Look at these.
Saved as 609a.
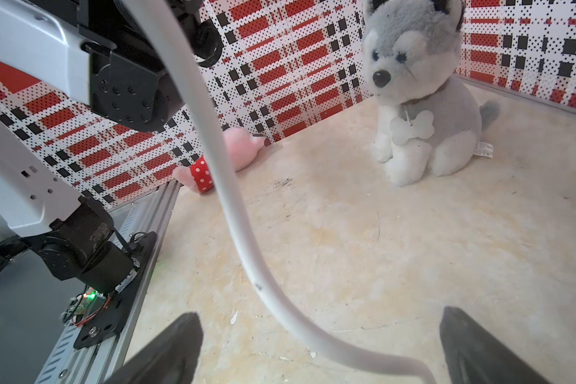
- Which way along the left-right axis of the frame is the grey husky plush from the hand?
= right
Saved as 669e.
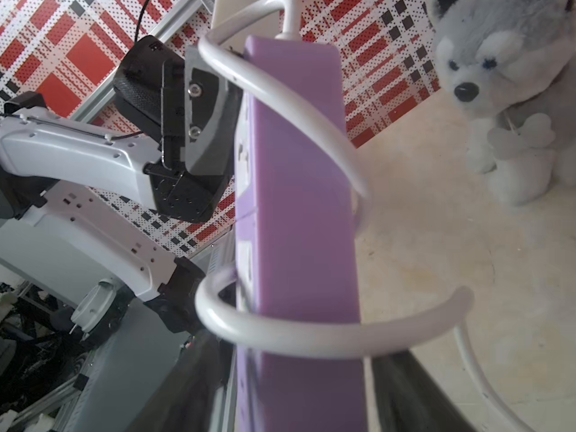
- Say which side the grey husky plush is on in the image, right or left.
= right
